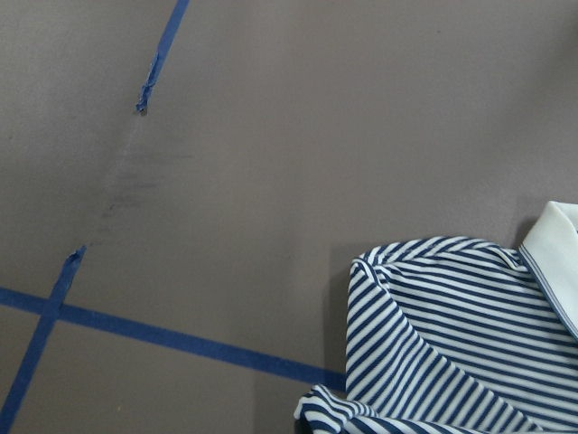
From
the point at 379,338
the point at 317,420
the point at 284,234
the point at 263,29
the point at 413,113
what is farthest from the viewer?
the point at 263,29

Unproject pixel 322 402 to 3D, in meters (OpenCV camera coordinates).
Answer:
(0.018, 0.101, 0.231)

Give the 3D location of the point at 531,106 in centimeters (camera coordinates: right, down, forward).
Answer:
(18.0, -8.4, 31.1)

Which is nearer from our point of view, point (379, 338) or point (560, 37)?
point (379, 338)

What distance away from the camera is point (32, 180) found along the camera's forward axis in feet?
0.929

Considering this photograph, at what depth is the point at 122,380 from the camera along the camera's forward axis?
0.789 ft

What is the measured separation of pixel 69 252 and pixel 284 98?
181mm

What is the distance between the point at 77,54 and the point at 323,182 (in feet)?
0.703

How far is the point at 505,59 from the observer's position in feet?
1.069

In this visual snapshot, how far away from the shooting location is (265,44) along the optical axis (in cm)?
32.7

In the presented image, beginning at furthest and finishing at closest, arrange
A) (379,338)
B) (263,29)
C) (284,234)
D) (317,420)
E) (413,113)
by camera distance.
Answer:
(263,29)
(413,113)
(284,234)
(379,338)
(317,420)

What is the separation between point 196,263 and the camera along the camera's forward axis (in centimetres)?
26.5

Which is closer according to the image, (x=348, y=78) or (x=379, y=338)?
(x=379, y=338)

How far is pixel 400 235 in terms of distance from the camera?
10.78 inches

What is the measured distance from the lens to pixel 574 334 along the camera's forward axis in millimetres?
245

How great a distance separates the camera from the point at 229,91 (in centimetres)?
31.1

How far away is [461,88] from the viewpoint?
31.5 centimetres

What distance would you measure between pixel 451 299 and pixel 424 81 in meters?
0.165

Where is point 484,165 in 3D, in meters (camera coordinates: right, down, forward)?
(0.136, -0.038, 0.293)

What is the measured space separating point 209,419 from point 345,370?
0.266 ft

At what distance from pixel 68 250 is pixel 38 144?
0.084m

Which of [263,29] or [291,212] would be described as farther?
[263,29]

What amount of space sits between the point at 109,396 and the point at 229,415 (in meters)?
0.069
